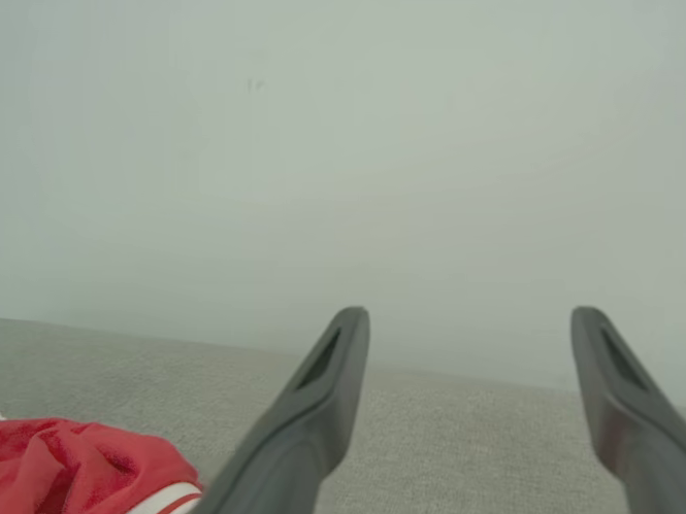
(1) Checking: how far is the surface at (6, 501) from my camera right now (millimeters)? No need to be exact. Reply in plain English.
Solution: Roughly 238 millimetres.
(2) what depth is the surface at (216, 392) at
In millimeters, please. No need to be exact. Reply in plain English.
Solution: I'd estimate 441 millimetres.
(3) Taking 400 millimetres as the threshold, is the surface at (18, 248) beyond it from the camera?
Solution: yes
(4) Measure the surface at (6, 501) to the surface at (476, 384), straight line. In millimeters, please. No need to be exact. Reply in plain English.
Solution: approx 332 millimetres
(5) Which is farther out, the surface at (80, 138) or the surface at (288, 27)? Reply in plain English.
Solution: The surface at (80, 138) is further.
(6) Which is closest to the camera between the surface at (476, 384) and the surface at (539, 466)? Reply in plain English.
Solution: The closer one is the surface at (539, 466).
(7) Estimate the true distance between the surface at (216, 392) and the surface at (288, 27). In millimeters, please. No need to be exact. Reply in plain English.
Solution: They're about 415 millimetres apart.
